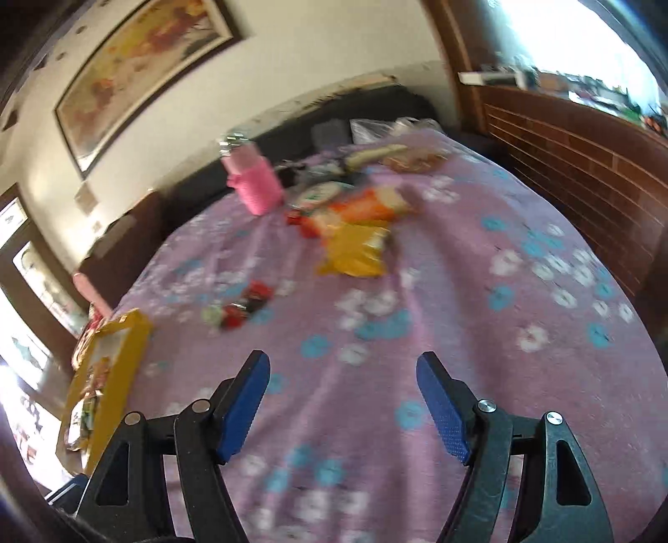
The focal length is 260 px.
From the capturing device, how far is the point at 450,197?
0.873 ft

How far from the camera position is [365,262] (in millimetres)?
247

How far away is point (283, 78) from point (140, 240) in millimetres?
1425

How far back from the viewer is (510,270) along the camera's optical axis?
17.8 cm

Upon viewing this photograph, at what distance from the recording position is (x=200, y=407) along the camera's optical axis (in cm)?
6.8

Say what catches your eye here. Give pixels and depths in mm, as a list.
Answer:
- crumpled yellow snack packet (355,253): 247 mm
- small red wrapped candies (246,307): 285 mm

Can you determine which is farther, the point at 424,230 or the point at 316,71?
the point at 316,71

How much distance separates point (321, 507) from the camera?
0.387 ft

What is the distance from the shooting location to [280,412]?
0.595ft

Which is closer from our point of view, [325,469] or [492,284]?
[325,469]

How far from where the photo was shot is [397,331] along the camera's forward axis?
0.196 metres

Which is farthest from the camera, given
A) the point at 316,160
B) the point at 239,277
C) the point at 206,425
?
the point at 316,160

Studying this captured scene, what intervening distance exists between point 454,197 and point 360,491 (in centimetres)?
29.3

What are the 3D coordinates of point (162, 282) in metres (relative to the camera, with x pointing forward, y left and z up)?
(0.429, 0.360, 0.011)

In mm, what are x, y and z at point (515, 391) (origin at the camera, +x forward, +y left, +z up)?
(124, -109, -65)

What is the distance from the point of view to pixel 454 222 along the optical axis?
24.5 cm

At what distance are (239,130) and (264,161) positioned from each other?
4.562 ft

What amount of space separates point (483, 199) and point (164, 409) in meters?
0.427
